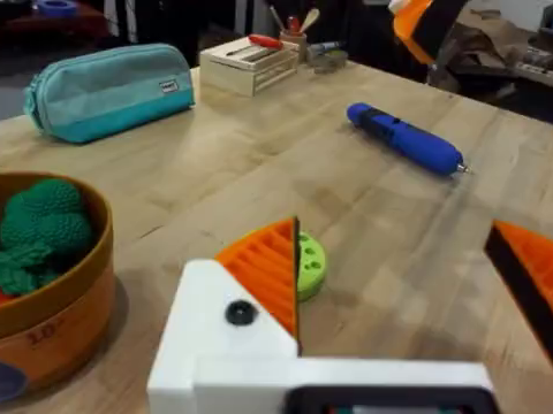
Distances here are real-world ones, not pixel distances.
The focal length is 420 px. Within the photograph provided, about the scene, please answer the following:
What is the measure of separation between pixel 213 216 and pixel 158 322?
0.485ft

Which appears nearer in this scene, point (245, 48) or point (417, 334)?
point (417, 334)

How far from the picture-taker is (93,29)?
2.196 metres

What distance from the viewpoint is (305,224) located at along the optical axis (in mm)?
468

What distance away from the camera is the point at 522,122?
814mm

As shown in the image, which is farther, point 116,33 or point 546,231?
point 116,33

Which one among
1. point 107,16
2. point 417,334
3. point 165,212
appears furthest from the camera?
point 107,16

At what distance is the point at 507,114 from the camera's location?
84.1cm

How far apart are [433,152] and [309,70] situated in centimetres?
43.6

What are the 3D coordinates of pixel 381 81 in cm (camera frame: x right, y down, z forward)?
(23.4, -27.9, 92.3)

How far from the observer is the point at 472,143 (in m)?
0.703

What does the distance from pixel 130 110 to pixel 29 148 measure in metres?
0.133

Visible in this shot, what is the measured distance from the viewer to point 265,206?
0.488 m

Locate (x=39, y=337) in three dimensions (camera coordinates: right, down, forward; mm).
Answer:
(-137, 76, 249)

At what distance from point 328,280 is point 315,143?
0.947 ft

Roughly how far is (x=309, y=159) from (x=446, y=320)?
0.298 metres

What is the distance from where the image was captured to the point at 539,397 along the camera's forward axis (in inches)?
12.57

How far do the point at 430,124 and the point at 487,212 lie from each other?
0.878 feet

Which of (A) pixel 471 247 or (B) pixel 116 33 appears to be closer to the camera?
(A) pixel 471 247

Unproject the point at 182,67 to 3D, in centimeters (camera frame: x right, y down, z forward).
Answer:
(-14.0, -20.9, 63.5)

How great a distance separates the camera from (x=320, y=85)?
2.782 ft

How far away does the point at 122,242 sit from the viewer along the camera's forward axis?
0.415 m

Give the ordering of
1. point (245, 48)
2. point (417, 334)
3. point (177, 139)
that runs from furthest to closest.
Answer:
point (245, 48) > point (177, 139) > point (417, 334)
